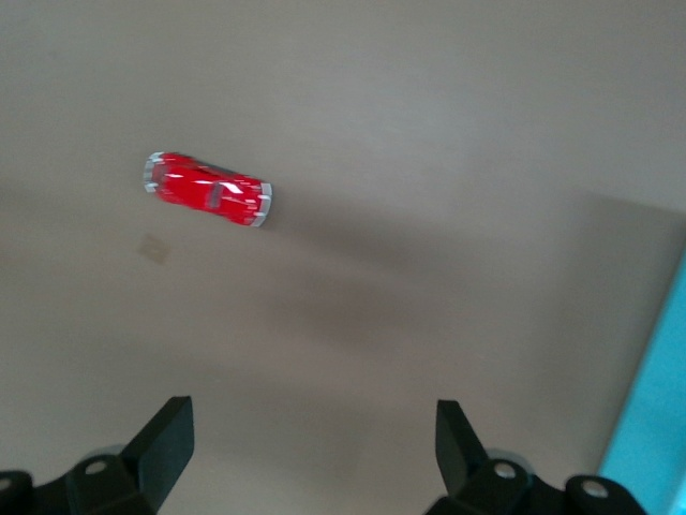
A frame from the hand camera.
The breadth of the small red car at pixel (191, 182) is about 4.4 cm.
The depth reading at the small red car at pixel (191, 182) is 37.0 cm.
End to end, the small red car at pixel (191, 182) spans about 11.9 cm.
